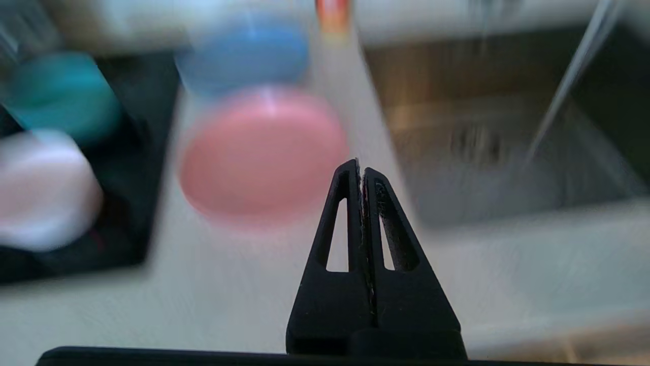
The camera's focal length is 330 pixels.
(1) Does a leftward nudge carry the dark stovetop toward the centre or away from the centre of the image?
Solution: away from the centre
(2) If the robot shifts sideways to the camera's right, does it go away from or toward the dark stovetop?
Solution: away from
